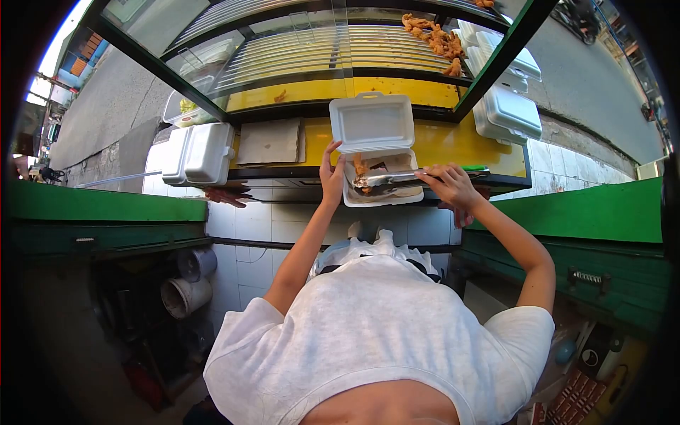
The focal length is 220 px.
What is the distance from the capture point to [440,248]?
4.349 feet

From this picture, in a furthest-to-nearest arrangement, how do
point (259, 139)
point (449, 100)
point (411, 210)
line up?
point (411, 210) > point (259, 139) > point (449, 100)

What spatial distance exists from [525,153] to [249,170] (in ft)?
2.748

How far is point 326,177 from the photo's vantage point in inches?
18.27

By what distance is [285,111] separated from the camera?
54.2 cm

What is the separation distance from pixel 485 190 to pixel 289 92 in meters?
0.625

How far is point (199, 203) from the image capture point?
1300 millimetres

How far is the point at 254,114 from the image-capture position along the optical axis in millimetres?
549

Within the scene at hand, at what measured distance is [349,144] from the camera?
0.498m

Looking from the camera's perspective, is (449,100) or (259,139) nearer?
(449,100)

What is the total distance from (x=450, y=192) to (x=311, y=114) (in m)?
0.400

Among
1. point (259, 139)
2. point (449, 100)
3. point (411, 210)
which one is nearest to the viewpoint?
point (449, 100)

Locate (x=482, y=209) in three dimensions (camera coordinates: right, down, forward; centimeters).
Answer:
(28.0, 0.3, 38.4)

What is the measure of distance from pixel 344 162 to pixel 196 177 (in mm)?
413

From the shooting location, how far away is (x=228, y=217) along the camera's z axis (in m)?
1.419

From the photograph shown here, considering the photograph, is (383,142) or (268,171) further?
(268,171)

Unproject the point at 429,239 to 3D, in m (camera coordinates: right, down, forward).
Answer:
(0.534, 0.199, 1.306)

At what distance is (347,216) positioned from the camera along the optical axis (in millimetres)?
1412

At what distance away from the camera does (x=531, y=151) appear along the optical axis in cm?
127.5

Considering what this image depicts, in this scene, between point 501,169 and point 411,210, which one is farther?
point 411,210

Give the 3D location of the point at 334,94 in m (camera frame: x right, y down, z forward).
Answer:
(-0.029, -0.287, 0.497)

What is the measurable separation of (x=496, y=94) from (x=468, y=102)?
87mm

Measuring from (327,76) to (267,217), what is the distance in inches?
41.22
